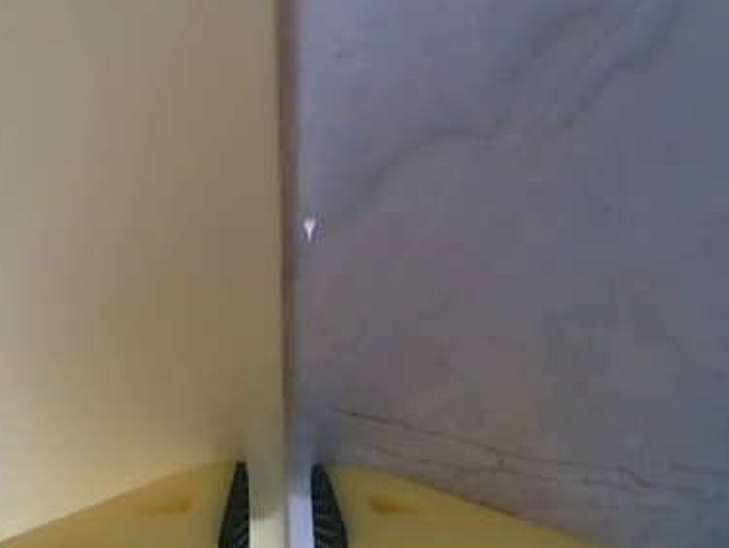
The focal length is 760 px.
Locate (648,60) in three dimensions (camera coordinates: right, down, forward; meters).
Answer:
(0.020, -0.015, 0.055)

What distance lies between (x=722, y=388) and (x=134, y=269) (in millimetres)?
62

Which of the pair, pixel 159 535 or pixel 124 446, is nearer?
pixel 159 535

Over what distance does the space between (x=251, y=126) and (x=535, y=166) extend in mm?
26

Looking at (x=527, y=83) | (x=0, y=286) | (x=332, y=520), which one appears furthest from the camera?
(x=0, y=286)

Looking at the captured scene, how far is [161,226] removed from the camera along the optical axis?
8.3cm

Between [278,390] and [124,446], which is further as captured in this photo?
[124,446]

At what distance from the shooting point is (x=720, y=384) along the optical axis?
0.07m

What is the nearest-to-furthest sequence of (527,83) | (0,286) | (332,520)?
(527,83) < (332,520) < (0,286)

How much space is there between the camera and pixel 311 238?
0.249ft

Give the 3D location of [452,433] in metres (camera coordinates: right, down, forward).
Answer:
(0.009, 0.016, 0.081)

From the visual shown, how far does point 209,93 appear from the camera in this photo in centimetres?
7.1

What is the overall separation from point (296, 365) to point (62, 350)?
0.129ft

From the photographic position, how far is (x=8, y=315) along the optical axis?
4.18 inches

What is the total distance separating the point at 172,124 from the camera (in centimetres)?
7.5

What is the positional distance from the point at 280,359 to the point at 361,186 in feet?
0.08

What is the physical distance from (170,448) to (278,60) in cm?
6.1

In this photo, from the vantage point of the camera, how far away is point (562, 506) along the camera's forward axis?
80mm

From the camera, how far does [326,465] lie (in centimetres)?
9.1

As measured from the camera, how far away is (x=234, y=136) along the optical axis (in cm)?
7.3

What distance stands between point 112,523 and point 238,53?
47 millimetres

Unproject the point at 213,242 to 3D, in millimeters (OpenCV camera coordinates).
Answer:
(-16, -3, 81)

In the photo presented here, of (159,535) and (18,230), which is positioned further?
(18,230)
